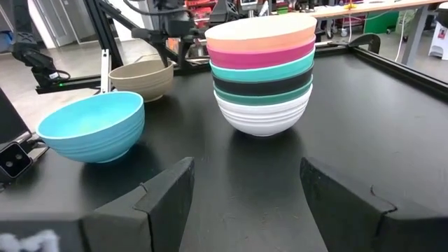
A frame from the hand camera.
If you stood in front of the camera facing into its lens, which hand would be on the side of the light blue bowl seen at (85, 142): right or left?
right
Which way should the wrist camera pan, left or right, to push the light blue bowl seen at (85, 142) out of the image soonest?
right
